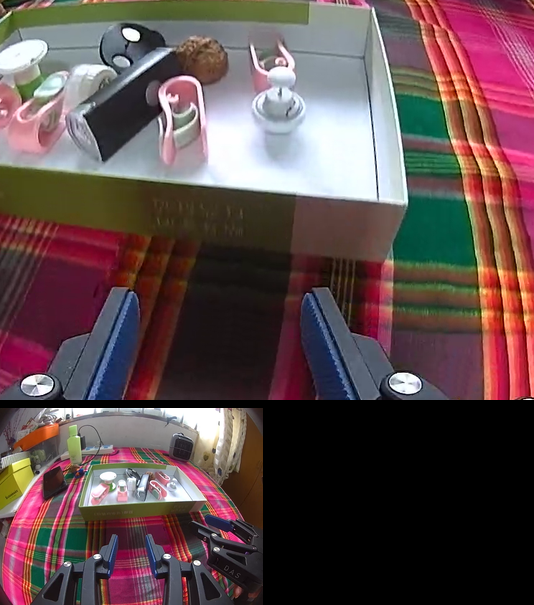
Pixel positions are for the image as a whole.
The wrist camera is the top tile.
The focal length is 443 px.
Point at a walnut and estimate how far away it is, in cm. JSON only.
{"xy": [201, 56], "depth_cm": 22.5}
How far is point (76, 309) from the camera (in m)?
0.158
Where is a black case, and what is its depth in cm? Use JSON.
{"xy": [125, 106], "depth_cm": 20.3}
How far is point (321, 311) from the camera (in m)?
0.106
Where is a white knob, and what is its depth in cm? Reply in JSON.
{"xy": [277, 106], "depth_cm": 19.8}
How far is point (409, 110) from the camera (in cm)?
21.9
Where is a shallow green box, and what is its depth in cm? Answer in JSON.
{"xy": [147, 202], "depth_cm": 15.7}
